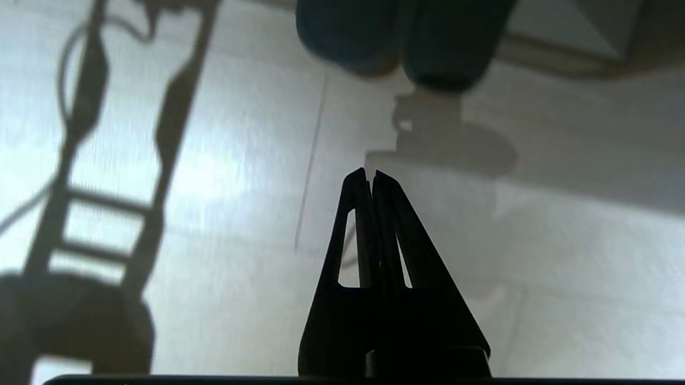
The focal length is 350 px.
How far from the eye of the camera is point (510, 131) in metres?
0.38

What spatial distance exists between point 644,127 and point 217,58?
478 millimetres

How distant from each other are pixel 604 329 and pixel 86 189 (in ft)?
2.06

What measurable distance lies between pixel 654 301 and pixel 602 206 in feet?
0.49

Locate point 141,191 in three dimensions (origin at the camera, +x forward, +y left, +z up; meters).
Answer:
(0.365, 0.216, 0.002)

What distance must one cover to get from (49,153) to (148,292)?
0.18 meters

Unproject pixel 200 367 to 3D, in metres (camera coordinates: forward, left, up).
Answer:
(0.400, 0.168, -0.205)

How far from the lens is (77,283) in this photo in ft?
1.23

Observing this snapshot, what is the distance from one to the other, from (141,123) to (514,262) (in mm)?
443

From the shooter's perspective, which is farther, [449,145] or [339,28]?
[449,145]

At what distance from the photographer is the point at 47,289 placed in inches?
14.75

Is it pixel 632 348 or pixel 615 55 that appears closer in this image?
pixel 615 55

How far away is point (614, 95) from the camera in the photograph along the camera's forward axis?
1.240ft

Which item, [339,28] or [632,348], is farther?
[632,348]

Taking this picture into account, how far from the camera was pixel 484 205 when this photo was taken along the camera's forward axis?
1.280ft

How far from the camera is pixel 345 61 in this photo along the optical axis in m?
0.25

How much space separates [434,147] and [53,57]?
0.40 metres

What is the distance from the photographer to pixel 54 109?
0.35 meters

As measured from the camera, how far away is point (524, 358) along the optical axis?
0.42 meters

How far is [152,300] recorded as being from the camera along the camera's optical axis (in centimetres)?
38.5

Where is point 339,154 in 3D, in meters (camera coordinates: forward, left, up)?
(0.372, 0.004, 0.042)
